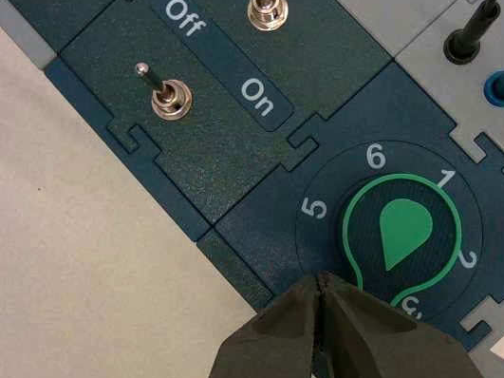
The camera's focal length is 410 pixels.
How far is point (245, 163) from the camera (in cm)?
16.3
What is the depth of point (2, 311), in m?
0.256
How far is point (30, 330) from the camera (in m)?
0.255
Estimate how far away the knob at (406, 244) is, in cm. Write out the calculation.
True size ≈ 4.1 cm
Opposite edges: (372, 180), (429, 287)
Size in the image = √((429 - 372)² + (287 - 180)²) = 121 px
Distance = focal length · true size / size in the image = 410 · 4.1 / 121 = 13.9 cm
